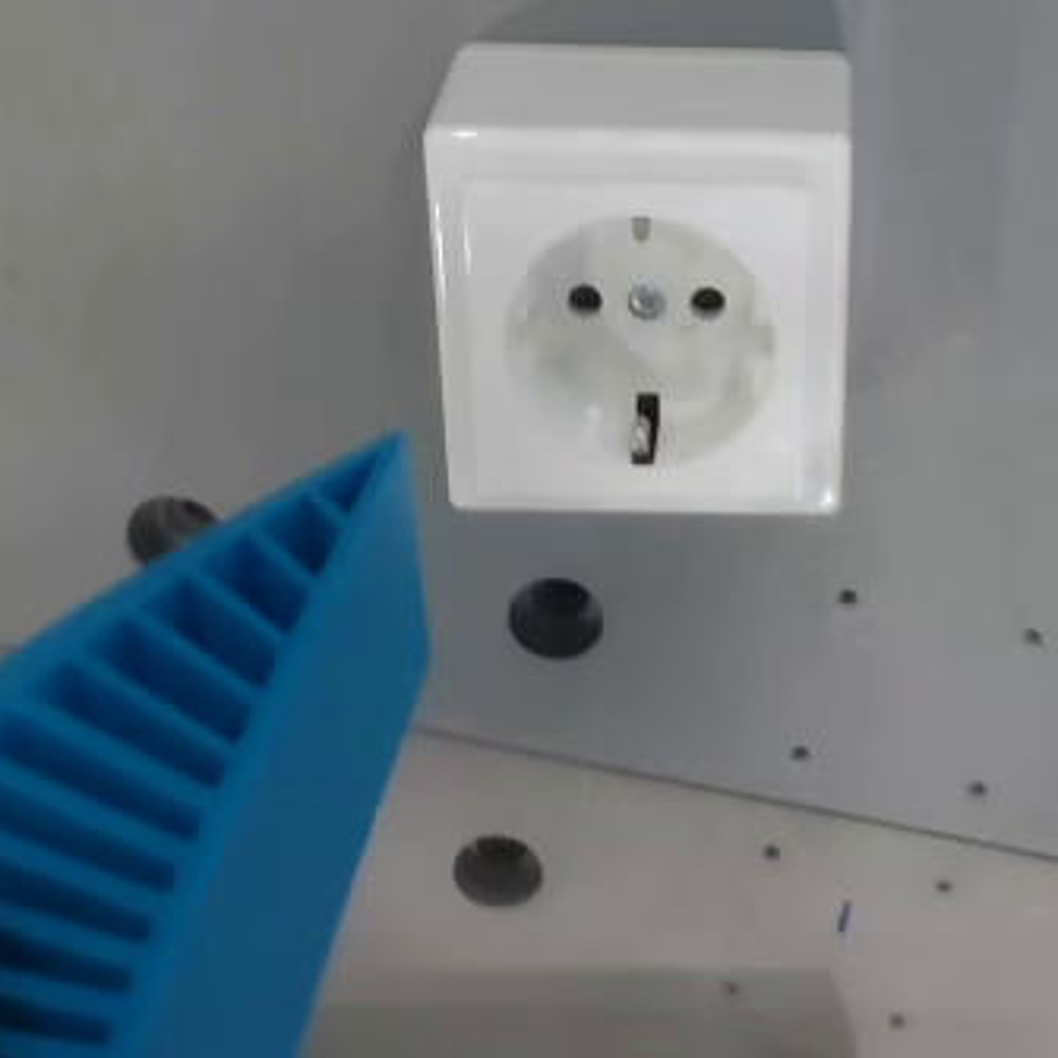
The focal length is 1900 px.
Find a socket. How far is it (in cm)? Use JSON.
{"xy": [636, 200], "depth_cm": 27.2}
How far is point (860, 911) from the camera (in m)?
0.392
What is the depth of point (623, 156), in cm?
27.1
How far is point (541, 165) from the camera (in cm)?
27.1
